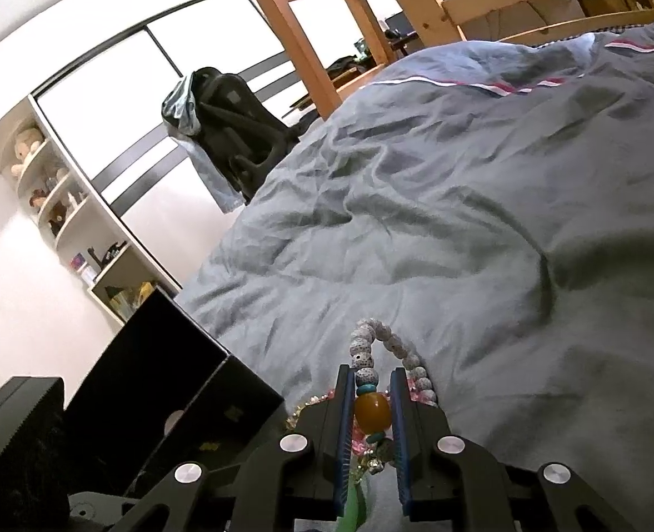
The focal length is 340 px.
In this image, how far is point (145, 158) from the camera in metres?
1.859

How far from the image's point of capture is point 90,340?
2018 millimetres

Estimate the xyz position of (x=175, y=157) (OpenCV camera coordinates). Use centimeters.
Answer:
(-97.8, -70.0, 197.0)

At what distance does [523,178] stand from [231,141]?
1.415m

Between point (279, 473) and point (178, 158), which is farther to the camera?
point (178, 158)

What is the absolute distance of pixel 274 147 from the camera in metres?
1.395

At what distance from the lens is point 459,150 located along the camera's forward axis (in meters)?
0.290

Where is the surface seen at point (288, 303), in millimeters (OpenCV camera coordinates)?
(-33, 31, 285)

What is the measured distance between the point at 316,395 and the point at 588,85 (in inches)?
12.59

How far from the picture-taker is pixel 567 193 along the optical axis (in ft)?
0.527

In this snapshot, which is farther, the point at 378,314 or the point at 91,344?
the point at 91,344

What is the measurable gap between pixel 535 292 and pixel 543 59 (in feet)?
1.213

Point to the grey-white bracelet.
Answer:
(372, 333)

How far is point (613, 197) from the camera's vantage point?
13.0 centimetres

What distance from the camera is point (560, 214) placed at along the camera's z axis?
154 mm

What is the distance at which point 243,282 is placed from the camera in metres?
0.328

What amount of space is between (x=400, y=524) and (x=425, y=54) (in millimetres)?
556

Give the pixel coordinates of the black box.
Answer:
(163, 381)
